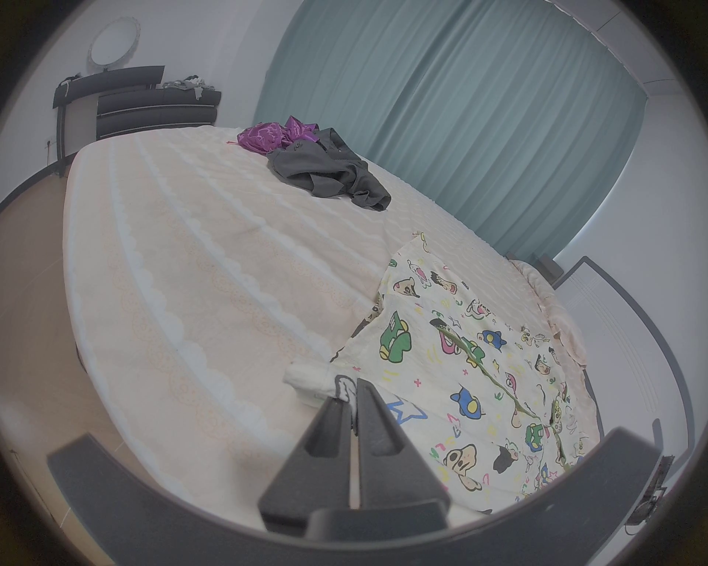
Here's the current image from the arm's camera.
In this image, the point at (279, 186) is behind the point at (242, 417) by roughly 23.3cm.
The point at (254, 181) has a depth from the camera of 30.4cm.
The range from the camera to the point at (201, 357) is 10.6cm.
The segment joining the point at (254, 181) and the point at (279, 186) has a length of 4.7cm.
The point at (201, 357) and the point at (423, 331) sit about 19.6cm from each other.
